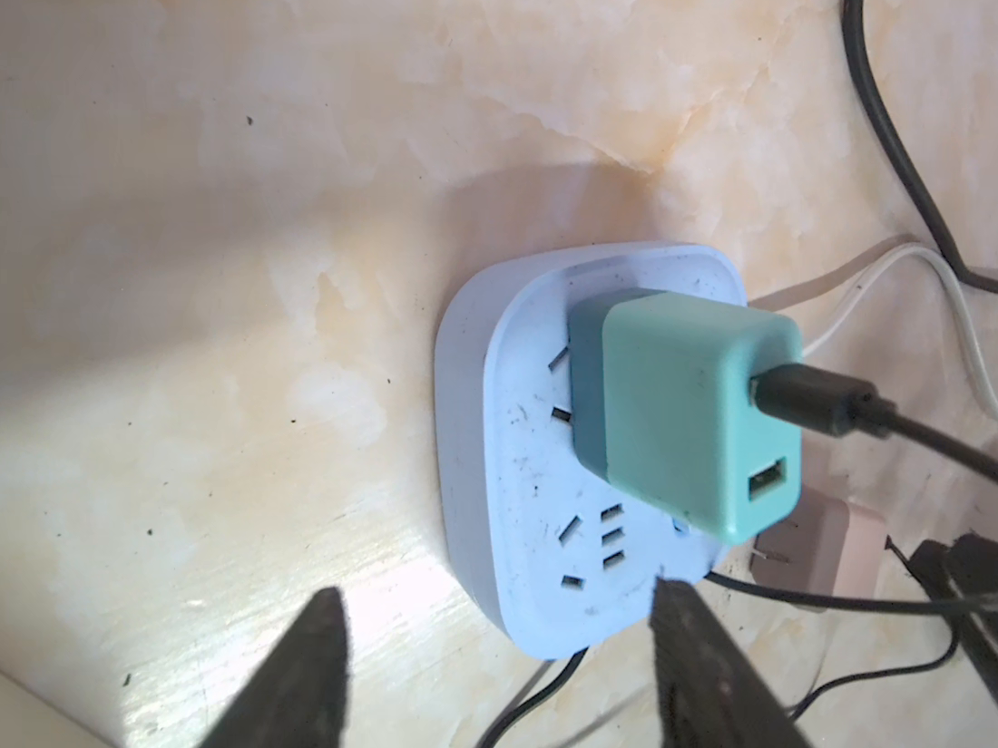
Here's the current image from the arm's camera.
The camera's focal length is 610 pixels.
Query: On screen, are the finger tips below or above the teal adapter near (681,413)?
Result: The finger tips appear below the teal adapter near (681,413) in the 2D image.
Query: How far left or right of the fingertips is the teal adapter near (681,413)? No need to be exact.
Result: Best guess: 4 centimeters to the right.
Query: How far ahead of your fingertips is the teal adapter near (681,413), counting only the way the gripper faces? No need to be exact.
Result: Close to 3 centimeters.
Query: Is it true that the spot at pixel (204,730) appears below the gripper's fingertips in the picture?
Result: Yes.
